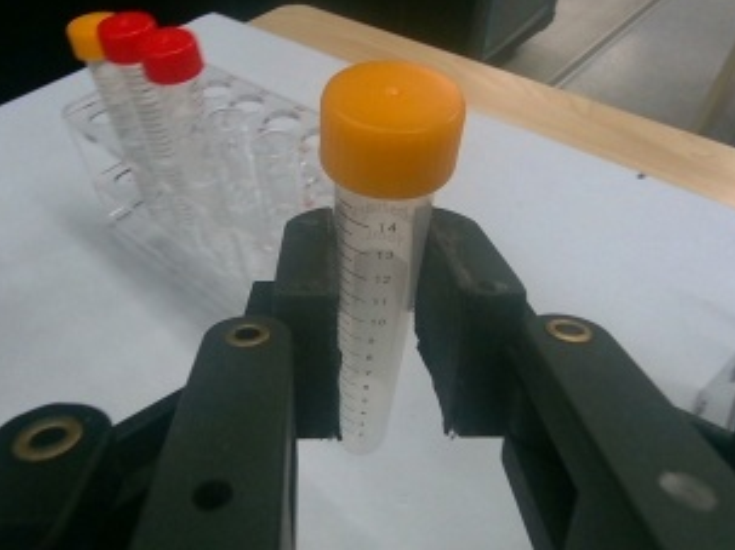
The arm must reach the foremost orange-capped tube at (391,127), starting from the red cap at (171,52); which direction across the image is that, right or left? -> right
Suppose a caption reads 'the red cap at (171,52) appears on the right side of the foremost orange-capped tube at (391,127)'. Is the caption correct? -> no
